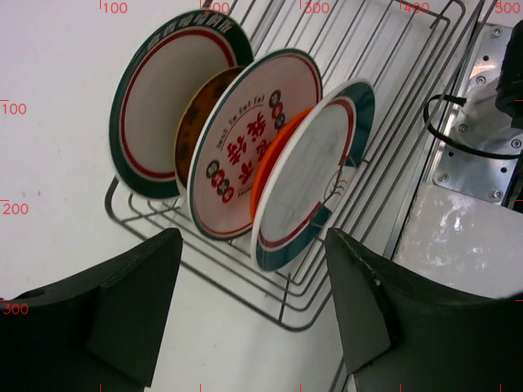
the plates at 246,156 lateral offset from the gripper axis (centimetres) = 1 left
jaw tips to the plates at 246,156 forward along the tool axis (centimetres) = 15
